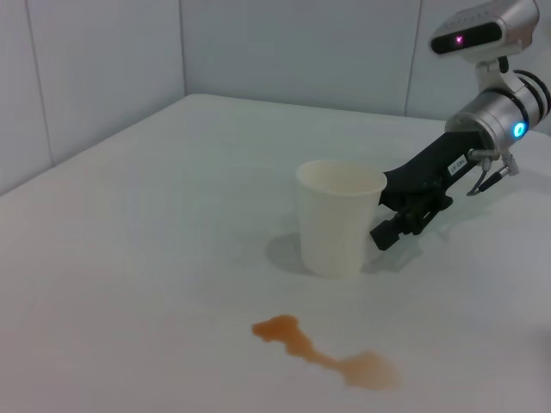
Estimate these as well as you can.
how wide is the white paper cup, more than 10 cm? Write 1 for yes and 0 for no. 0
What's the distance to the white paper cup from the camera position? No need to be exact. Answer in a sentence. In this image, the depth of the white paper cup is roughly 39 cm.
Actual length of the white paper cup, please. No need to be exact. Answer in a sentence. The span of the white paper cup along its longest direction is 10 cm.
